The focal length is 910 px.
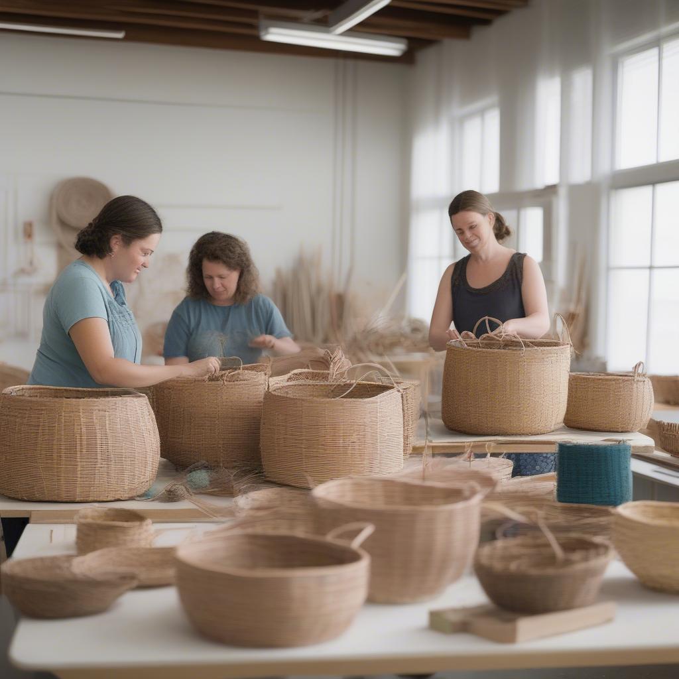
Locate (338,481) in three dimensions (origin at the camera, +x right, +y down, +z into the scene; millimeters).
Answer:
(-2, 255, 1627)

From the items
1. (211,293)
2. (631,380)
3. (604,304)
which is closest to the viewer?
(631,380)

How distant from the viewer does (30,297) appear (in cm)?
687

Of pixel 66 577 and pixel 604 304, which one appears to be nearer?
pixel 66 577

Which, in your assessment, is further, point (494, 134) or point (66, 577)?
point (494, 134)

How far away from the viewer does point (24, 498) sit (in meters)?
2.07

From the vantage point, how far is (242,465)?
2367mm

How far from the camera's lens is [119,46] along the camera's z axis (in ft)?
22.7

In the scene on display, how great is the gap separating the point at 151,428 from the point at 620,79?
12.2ft

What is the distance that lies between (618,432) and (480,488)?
1.36 meters

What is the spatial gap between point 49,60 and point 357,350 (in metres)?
3.22

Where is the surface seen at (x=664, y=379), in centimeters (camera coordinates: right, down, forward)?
(152, 19, 423)

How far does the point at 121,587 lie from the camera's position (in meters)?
1.42

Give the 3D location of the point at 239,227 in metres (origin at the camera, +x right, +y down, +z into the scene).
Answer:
(-0.80, -0.90, 7.26)

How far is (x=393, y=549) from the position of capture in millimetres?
1417

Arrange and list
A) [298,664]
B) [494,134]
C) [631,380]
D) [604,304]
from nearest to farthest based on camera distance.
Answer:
[298,664] < [631,380] < [604,304] < [494,134]

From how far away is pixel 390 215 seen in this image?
25.4 ft

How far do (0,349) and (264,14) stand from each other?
3.12m

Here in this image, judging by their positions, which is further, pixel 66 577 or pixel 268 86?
pixel 268 86

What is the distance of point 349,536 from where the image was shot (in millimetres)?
1461

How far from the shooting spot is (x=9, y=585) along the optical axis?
1.41m

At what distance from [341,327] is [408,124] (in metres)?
1.93

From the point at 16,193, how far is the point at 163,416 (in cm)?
495
